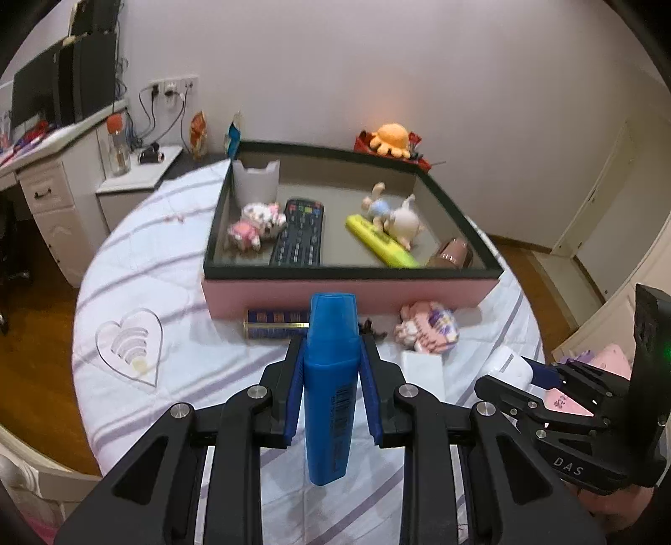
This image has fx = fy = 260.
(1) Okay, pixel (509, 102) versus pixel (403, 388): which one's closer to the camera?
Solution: Pixel (403, 388).
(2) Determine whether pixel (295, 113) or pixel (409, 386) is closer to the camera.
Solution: Pixel (409, 386).
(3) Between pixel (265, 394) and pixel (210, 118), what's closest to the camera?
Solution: Pixel (265, 394).
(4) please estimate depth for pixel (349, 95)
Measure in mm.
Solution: 968 millimeters.
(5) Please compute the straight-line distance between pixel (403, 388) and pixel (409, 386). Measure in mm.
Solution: 3 millimeters.
